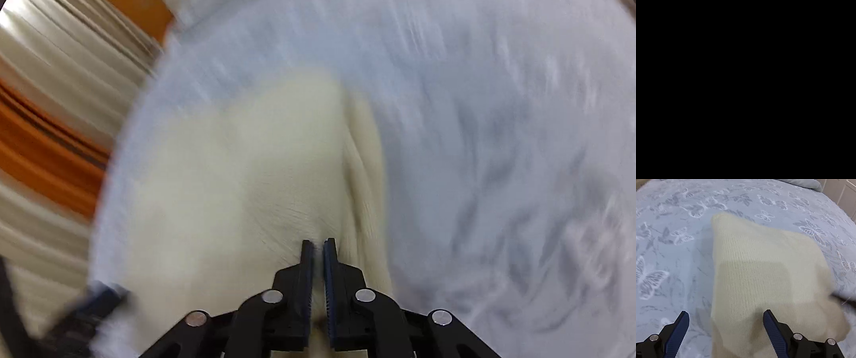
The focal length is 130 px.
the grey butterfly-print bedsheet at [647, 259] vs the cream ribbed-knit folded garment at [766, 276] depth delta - 6.3 cm
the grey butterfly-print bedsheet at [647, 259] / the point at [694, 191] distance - 43.1 cm
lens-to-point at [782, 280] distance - 17.7 cm
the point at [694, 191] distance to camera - 49.0 cm
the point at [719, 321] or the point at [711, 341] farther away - The point at [711, 341]
